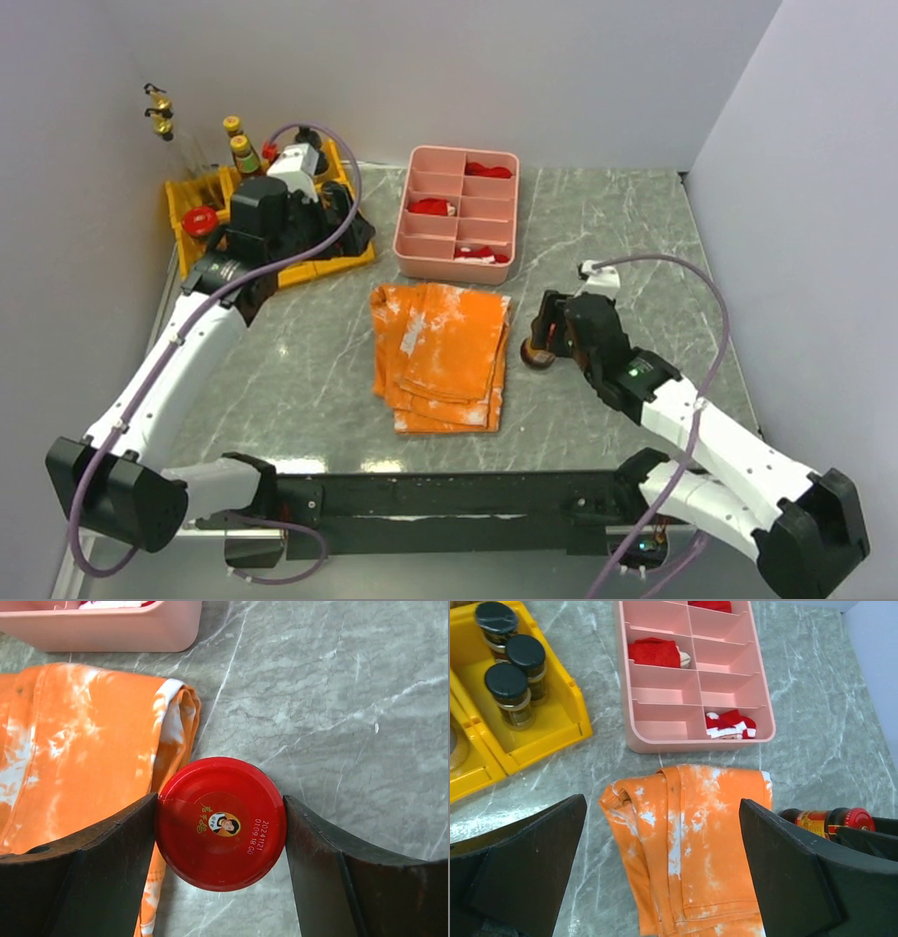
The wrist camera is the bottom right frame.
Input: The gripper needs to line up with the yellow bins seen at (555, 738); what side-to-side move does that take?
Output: 14.9 cm to the left
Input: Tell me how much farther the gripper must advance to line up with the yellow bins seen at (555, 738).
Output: 17.5 cm
